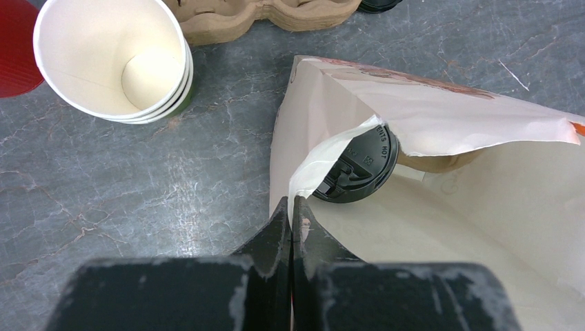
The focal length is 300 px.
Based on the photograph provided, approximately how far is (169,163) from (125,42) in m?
0.13

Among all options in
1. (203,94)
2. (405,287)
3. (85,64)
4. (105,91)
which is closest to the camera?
(405,287)

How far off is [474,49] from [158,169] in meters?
0.44

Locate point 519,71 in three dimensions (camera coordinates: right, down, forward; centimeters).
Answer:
(31.7, -13.6, 42.2)

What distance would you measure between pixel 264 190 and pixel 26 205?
9.81 inches

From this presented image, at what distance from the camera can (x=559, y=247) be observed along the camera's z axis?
0.22m

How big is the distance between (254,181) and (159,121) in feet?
0.41

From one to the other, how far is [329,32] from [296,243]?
1.083 ft

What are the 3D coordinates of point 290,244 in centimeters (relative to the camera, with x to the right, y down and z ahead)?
(-0.2, 2.4, 9.3)

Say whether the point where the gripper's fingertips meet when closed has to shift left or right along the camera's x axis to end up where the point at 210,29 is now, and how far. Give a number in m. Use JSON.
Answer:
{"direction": "left", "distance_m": 0.076}

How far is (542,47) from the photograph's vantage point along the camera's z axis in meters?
0.43

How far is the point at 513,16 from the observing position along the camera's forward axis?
0.41 m

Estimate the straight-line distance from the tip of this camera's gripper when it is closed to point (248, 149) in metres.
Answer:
0.21

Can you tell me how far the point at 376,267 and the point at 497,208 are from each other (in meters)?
0.29

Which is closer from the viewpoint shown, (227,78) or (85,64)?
(85,64)

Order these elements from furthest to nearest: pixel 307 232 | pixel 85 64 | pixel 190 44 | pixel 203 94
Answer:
pixel 203 94 → pixel 190 44 → pixel 85 64 → pixel 307 232

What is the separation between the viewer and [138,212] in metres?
0.33

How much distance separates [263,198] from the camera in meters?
0.36

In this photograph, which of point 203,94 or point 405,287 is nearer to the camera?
point 405,287

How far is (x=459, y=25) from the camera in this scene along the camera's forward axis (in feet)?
1.30

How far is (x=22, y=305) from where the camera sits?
1.034ft

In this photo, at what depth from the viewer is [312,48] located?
35.8cm

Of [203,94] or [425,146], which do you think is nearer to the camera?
[425,146]

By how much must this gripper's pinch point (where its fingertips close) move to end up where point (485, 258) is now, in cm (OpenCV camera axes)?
(15.9, 5.8, 9.8)

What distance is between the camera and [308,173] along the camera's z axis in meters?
0.14

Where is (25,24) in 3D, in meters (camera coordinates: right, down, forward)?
(-0.238, -0.124, 0.259)

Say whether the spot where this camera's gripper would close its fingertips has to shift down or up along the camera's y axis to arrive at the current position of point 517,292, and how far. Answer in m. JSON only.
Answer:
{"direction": "down", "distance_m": 0.074}
